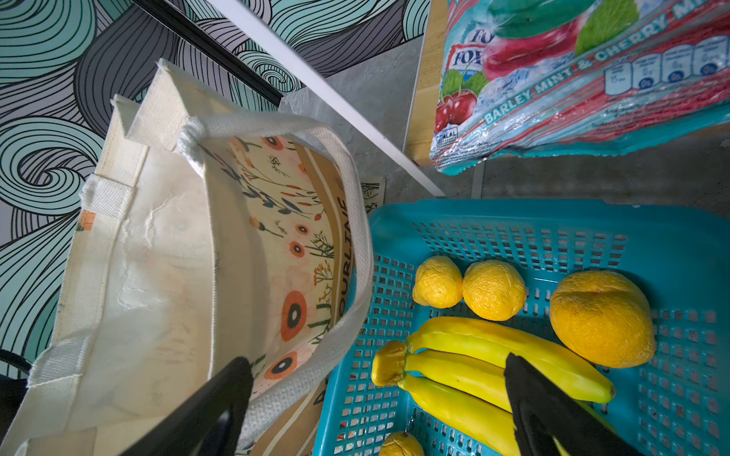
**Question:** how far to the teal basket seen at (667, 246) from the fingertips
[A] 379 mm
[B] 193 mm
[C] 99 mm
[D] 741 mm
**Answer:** [B]

